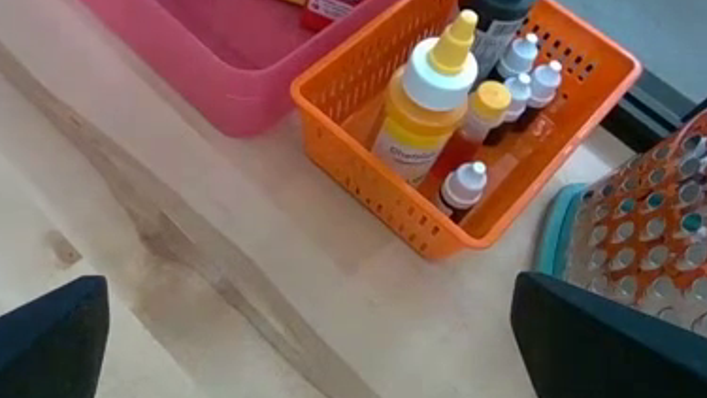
Determine whether the spot at pixel (x=112, y=57) or the spot at pixel (x=706, y=298) is closer to the camera.
The spot at pixel (x=706, y=298).
Determine whether the spot at pixel (x=359, y=248) or the spot at pixel (x=534, y=353) is closer to the camera.
The spot at pixel (x=534, y=353).
Determine whether the spot at pixel (x=694, y=221) or the spot at pixel (x=517, y=151) is closer to the camera.
The spot at pixel (x=694, y=221).
